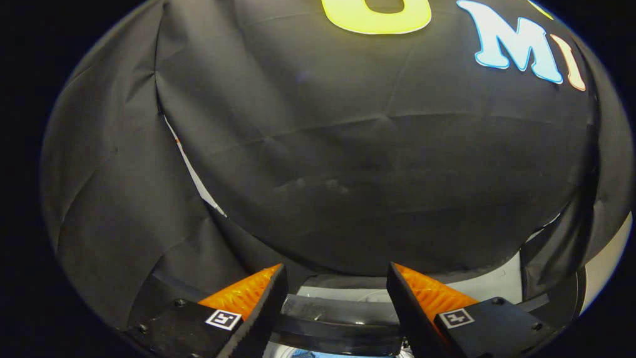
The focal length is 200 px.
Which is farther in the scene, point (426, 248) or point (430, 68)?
point (426, 248)

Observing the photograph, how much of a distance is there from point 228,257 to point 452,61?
39.64 inches

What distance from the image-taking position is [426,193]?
0.57 metres

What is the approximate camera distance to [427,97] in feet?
1.42

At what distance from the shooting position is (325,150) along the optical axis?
551 mm

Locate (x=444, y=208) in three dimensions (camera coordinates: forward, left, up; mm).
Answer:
(582, -419, -110)

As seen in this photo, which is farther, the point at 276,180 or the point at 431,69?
the point at 276,180

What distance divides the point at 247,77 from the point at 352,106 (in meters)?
0.28

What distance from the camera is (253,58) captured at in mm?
416

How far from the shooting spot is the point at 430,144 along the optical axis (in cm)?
49.4

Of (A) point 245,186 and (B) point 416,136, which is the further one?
(A) point 245,186

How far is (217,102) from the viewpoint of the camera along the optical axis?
0.46 m

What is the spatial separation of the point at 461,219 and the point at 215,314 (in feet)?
2.53

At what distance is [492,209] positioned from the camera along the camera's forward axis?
1.763 feet

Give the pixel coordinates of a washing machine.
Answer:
(342,315)

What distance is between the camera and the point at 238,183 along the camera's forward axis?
594 millimetres

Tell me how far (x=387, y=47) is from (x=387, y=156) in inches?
13.36

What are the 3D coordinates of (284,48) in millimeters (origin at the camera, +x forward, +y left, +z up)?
(406, 95, 372)
